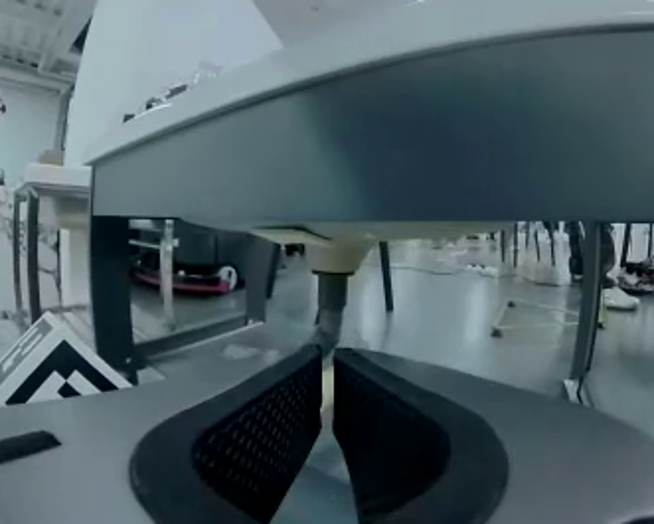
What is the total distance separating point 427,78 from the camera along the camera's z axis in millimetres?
114

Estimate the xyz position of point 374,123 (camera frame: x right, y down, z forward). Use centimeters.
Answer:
(2.3, -6.6, 13.3)

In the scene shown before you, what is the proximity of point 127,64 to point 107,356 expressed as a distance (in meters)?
1.610

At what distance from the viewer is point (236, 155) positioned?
0.187 metres

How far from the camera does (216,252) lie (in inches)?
53.74

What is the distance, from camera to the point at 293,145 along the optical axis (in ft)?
0.525

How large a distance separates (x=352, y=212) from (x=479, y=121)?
0.074m

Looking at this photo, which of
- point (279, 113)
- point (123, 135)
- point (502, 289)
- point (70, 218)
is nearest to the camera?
point (279, 113)

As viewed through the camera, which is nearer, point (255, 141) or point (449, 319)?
point (255, 141)

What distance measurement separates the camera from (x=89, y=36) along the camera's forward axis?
1053mm

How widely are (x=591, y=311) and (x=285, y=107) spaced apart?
0.460 m

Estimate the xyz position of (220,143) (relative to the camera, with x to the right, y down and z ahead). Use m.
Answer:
(-0.077, -0.082, 0.194)

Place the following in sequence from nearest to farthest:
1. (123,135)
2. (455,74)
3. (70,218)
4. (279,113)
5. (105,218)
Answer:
1. (455,74)
2. (279,113)
3. (123,135)
4. (105,218)
5. (70,218)

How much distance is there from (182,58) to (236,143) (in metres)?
2.941

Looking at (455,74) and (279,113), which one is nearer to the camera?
(455,74)

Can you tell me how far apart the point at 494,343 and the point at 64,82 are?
5173mm

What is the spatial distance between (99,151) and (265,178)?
1.033ft

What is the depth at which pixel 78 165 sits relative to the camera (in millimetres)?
1171

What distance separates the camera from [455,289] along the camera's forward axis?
5.037 feet

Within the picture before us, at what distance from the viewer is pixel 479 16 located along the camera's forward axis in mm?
94

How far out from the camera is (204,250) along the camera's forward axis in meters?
1.341

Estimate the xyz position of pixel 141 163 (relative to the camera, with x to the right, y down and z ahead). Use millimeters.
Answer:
(-193, -95, 265)

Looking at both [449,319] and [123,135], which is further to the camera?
[449,319]
